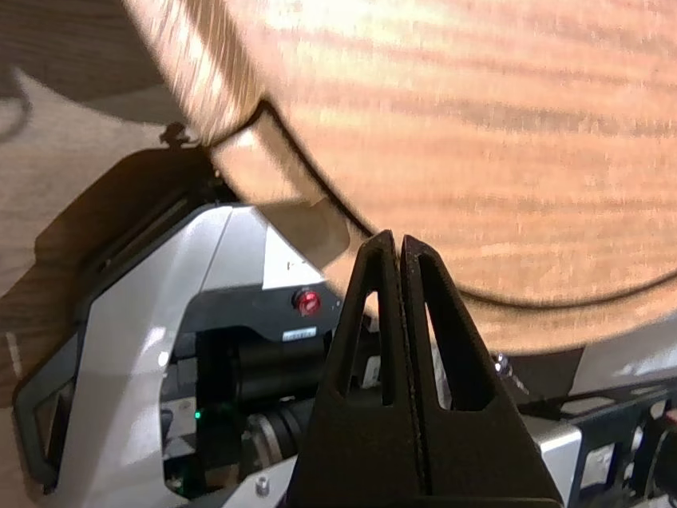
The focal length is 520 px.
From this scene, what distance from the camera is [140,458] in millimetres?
570

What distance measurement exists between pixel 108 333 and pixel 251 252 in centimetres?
16.8

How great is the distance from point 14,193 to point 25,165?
0.041 metres

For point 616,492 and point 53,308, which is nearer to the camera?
point 616,492

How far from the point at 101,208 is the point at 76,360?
0.821ft

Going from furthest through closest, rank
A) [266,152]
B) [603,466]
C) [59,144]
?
[59,144]
[603,466]
[266,152]

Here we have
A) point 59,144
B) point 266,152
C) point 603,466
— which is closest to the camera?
point 266,152

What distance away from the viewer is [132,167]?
2.384 ft

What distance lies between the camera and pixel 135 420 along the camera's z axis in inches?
22.15

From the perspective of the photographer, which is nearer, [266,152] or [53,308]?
[266,152]

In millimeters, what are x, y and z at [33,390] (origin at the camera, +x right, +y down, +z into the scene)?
(-334, 150, 576)

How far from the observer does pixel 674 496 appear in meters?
0.502

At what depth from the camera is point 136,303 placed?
1.751 ft

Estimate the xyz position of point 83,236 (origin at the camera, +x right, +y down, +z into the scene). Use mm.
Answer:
(-357, -25, 742)

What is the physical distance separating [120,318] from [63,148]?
278mm

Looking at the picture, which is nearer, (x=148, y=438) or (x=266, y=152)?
(x=266, y=152)

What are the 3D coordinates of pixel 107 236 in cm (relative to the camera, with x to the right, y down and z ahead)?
(-32.9, -2.5, 75.4)

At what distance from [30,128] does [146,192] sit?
0.518 feet

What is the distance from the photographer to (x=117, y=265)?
0.574m

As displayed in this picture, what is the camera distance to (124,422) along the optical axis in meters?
0.560

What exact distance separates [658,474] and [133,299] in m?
0.562

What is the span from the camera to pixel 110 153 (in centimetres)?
70.7

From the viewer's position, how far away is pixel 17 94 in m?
0.631
